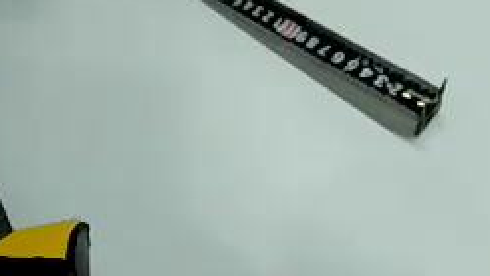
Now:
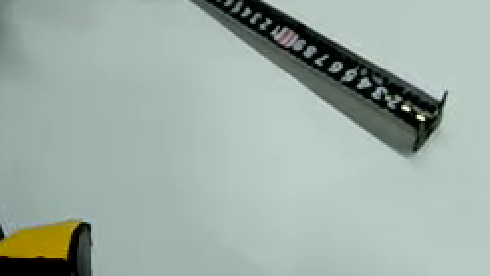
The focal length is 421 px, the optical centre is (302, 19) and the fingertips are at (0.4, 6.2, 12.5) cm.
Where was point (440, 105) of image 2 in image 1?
[440, 92]
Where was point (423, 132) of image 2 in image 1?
[424, 117]
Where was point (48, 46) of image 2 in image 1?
[47, 40]
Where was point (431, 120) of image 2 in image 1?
[431, 106]
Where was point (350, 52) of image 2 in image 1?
[351, 43]
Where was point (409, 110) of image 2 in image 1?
[410, 97]
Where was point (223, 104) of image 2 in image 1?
[227, 93]
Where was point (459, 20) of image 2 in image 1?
[454, 13]
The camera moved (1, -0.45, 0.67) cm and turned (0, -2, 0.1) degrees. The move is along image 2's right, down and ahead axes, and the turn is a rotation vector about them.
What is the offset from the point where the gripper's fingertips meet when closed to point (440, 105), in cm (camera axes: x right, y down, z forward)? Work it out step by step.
Match in image 1: (440, 92)
Lens distortion: small
Corrected for the turn = (440, 92) rotated by (0, 2, -0.1) degrees = (457, 93)
Disparity in x = 457 - 440 = 17 px
Pixels from centre = 457 - 302 = 155 px
Depth = (focal length · move right - pixels from centre · move ahead) / disparity = (421 · 1 - 155 · 0.67) / 17 = (421 - 103.85) / 17 = 317.15 / 17 = 18.7 cm
Right of the camera ≈ 6.4 cm
Down from the camera ≈ 4.0 cm
Offset = (right, down, depth) - fingertips = (6.4, 4.0, 18.7) - (0.4, 6.2, 12.5) = (6.0, -2.2, 6.2) cm
If I closed now, would that point be between the fingertips? no
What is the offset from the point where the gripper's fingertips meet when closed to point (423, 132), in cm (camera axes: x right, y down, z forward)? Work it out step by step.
Match in image 1: (424, 117)
Lens distortion: small
Corrected for the turn = (424, 117) rotated by (0, 2, -0.1) degrees = (440, 118)
Disparity in x = 440 - 423 = 17 px
Pixels from centre = 440 - 302 = 138 px
Depth = (focal length · move right - pixels from centre · move ahead) / disparity = (421 · 1 - 138 · 0.67) / 17 = (421 - 92.46) / 17 = 328.54 / 17 = 19.3 cm
Right of the camera ≈ 5.9 cm
Down from the camera ≈ 5.4 cm
Offset = (right, down, depth) - fingertips = (5.9, 5.4, 19.3) - (0.4, 6.2, 12.5) = (5.5, -0.8, 6.8) cm
If I closed now, would that point be between the fingertips? no
